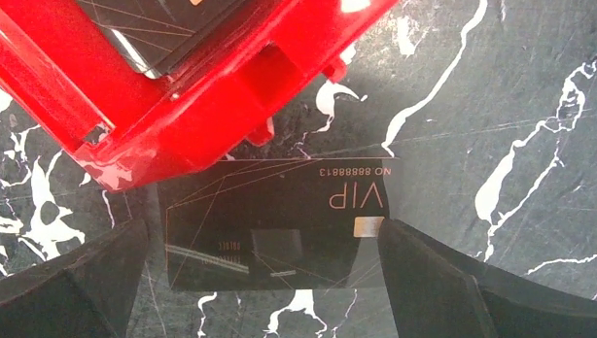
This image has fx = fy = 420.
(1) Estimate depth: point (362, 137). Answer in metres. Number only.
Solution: 0.144
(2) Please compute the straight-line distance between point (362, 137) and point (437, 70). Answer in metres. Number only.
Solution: 0.031
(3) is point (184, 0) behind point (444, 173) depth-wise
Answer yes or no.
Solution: No.
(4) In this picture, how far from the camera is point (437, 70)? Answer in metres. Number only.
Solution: 0.138
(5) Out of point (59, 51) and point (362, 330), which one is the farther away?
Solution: point (362, 330)
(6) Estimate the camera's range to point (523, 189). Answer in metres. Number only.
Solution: 0.157
